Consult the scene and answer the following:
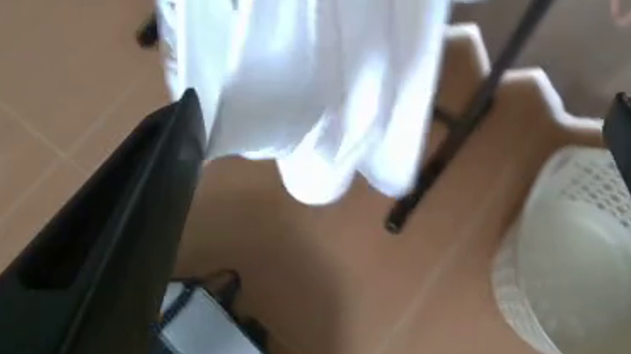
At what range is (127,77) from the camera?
1.38 meters

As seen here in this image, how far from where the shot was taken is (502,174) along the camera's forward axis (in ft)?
4.22

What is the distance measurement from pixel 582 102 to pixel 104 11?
3.882 feet

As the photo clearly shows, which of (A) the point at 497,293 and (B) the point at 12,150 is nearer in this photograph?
(A) the point at 497,293

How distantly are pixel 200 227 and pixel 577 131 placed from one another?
92.0cm

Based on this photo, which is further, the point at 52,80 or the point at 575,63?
the point at 52,80

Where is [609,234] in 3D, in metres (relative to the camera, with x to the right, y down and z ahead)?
(0.653, 0.128, 1.191)

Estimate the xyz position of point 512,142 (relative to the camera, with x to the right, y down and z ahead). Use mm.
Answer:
(475, -84, 1304)

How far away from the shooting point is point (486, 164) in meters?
1.29

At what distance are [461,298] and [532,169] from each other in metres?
0.35

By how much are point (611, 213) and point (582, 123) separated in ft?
0.83

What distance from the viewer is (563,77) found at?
4.034ft

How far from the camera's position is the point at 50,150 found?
4.364 ft

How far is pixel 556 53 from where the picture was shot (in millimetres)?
1184

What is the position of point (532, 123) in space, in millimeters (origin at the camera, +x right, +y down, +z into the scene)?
(532, -131, 1315)

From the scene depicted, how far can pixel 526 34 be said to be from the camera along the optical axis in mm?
665

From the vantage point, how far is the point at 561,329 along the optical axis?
3.853 ft

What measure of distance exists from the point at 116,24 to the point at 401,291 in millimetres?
949

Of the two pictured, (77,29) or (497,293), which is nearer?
(497,293)

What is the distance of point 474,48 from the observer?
1350 mm

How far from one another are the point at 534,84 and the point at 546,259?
17.14 inches
